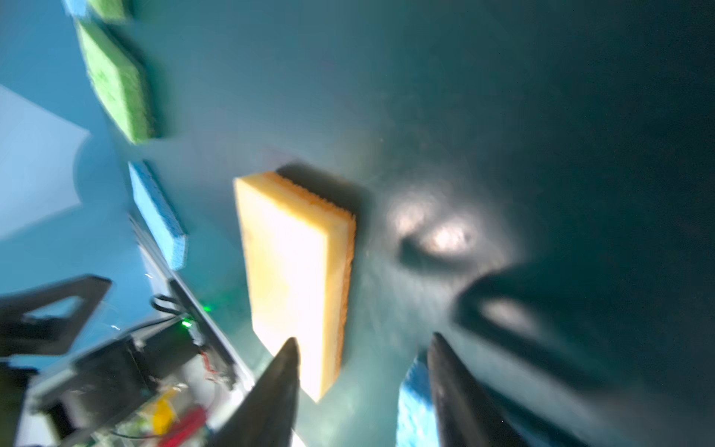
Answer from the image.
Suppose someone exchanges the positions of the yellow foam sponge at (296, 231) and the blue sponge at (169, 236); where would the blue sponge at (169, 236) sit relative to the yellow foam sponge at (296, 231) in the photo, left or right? right
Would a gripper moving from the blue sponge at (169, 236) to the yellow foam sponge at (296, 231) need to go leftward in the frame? no
